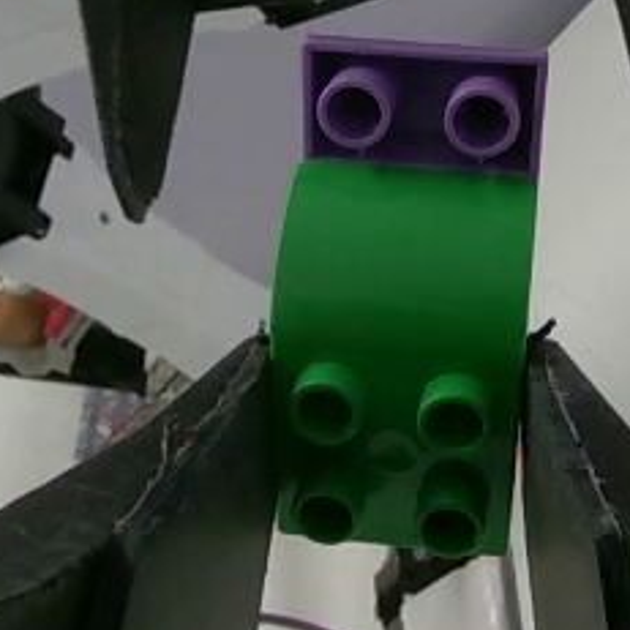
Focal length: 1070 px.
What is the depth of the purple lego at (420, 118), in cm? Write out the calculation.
Real size ≈ 1.6 cm
Edges: (417, 164), (426, 44)
Apparent size = sqrt((426 - 417)^2 + (164 - 44)^2) = 120 px
Depth = focal length * real size / apparent size = 1070 * 1.6 / 120 = 14.3 cm
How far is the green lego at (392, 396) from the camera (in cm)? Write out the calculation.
Real size ≈ 4.8 cm
Edges: (381, 541), (411, 169)
Apparent size = sqrt((411 - 381)^2 + (541 - 169)^2) = 373 px
Depth = focal length * real size / apparent size = 1070 * 4.8 / 373 = 13.8 cm
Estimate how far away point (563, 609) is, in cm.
8.8
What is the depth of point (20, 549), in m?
0.08
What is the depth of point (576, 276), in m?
0.68
